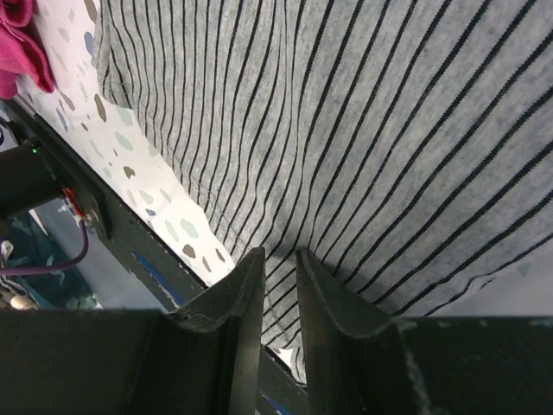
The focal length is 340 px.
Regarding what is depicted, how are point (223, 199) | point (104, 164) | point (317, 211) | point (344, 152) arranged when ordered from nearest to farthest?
point (344, 152) → point (317, 211) → point (223, 199) → point (104, 164)

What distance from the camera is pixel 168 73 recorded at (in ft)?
0.498

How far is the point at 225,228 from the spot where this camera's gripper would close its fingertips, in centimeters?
4.6

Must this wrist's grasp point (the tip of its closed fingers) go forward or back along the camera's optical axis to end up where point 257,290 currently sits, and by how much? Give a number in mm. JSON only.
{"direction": "back", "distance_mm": 56}

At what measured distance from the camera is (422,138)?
0.092m

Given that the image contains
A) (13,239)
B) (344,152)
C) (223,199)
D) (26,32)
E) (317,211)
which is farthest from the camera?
(13,239)

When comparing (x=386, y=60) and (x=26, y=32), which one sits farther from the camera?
(x=26, y=32)

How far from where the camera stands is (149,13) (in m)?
0.138

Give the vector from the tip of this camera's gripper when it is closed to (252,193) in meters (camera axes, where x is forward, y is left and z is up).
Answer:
(0.004, 0.012, 0.027)

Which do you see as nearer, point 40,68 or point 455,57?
point 455,57

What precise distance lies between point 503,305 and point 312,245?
0.070 metres

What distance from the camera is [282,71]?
114 millimetres

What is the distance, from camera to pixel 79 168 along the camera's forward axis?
32.5 centimetres

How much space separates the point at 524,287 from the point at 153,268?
30.1cm

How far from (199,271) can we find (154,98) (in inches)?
5.14

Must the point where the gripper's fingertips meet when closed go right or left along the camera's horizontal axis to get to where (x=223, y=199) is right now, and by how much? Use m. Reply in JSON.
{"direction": "left", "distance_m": 0.029}

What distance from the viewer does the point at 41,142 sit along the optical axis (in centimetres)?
34.0

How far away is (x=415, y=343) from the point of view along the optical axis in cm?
3.2

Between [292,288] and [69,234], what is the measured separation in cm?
53.6

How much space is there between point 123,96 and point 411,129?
0.524 ft

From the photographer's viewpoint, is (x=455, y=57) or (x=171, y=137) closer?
(x=455, y=57)

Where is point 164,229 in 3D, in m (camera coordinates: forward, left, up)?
(0.259, 0.091, -0.013)

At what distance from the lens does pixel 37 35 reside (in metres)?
0.236

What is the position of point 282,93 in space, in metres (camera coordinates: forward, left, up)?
(0.118, 0.000, 0.042)

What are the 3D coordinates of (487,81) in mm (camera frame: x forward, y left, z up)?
(77, -47, 30)

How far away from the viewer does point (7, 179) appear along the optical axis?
0.317 meters

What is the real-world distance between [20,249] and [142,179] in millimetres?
622
